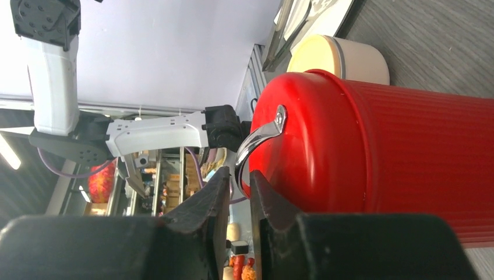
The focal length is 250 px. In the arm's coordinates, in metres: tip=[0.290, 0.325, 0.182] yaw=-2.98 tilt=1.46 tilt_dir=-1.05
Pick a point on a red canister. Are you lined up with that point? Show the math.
Red canister: at (383, 148)
Going straight down, the gripper lands at: (446, 185)
Error right in the picture ≈ 0.067 m (as if seen from straight overhead; perspective puts the point's pixel left of the landing spot)
Error up in the picture ≈ 0.000 m
Picture right, in the arm's axes = (cos(yaw), sin(yaw)) = (cos(-2.98), sin(-2.98)) = (-0.987, -0.161)
Picture up, in the arm's axes = (-sin(yaw), cos(yaw)) = (0.161, -0.987)
Move = error right × picture right + error up × picture up = 0.067 × (-0.987, -0.161) + 0.000 × (0.161, -0.987) = (-0.066, -0.011) m
Goal = tip + move = (0.290, 0.325) + (-0.066, -0.011) = (0.224, 0.314) m
Distance to move = √((-0.066)² + (-0.011)²) = 0.067 m
Lined up (within 0.02 m)? 0.067 ≥ 0.02, so no
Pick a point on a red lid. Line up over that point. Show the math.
Red lid: at (309, 160)
Going straight down, the gripper lands at: (446, 185)
Error right in the picture ≈ 0.056 m (as if seen from straight overhead; perspective puts the point's pixel left of the landing spot)
Error up in the picture ≈ -0.005 m (as if seen from straight overhead; perspective puts the point's pixel above the landing spot)
Picture right, in the arm's axes = (cos(yaw), sin(yaw)) = (cos(-2.98), sin(-2.98)) = (-0.987, -0.161)
Picture up, in the arm's axes = (-sin(yaw), cos(yaw)) = (0.161, -0.987)
Move = error right × picture right + error up × picture up = 0.056 × (-0.987, -0.161) + (-0.005) × (0.161, -0.987) = (-0.056, -0.004) m
Goal = tip + move = (0.290, 0.325) + (-0.056, -0.004) = (0.234, 0.321) m
Distance to move = √((-0.056)² + (-0.004)²) = 0.056 m
Lined up to begin with (within 0.02 m)? 0.056 ≥ 0.02, so no
